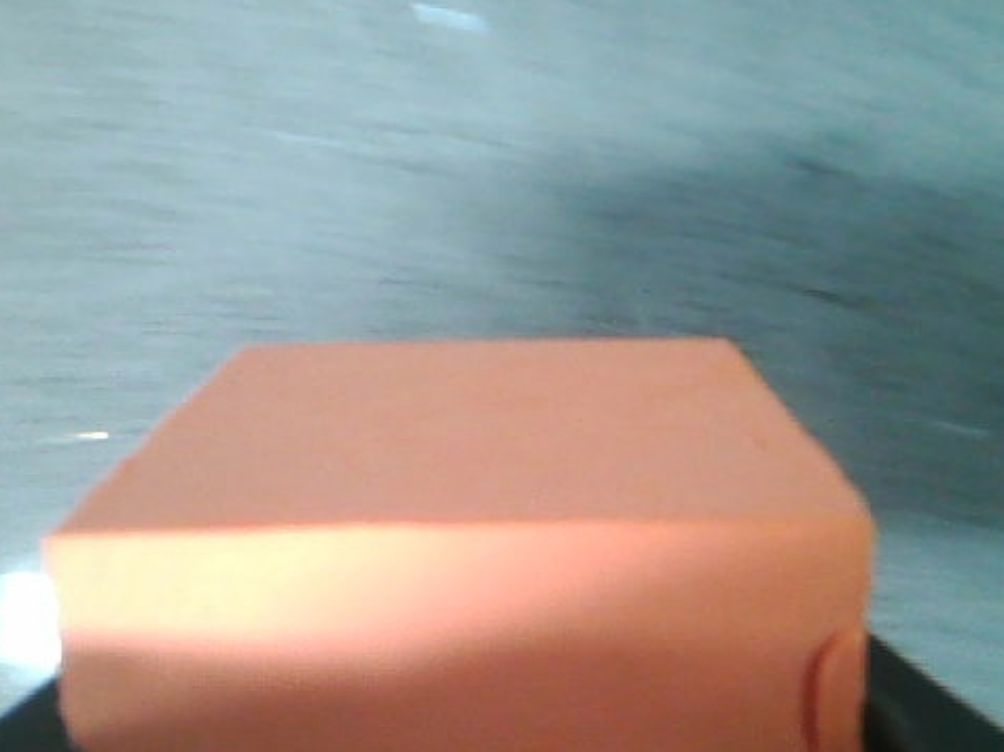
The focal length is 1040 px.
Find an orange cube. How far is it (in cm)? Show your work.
Position in the image: (431, 617)
Opposite edges: (62, 616), (863, 616)
Apparent size = 863 - 62 = 801 px
True size ~ 5.7 cm
Distance from the camera = focal length * true size / apparent size = 1040 * 5.7 / 801 = 7.4 cm
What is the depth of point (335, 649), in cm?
7.5
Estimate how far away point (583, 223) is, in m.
0.207
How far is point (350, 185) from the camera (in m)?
0.211
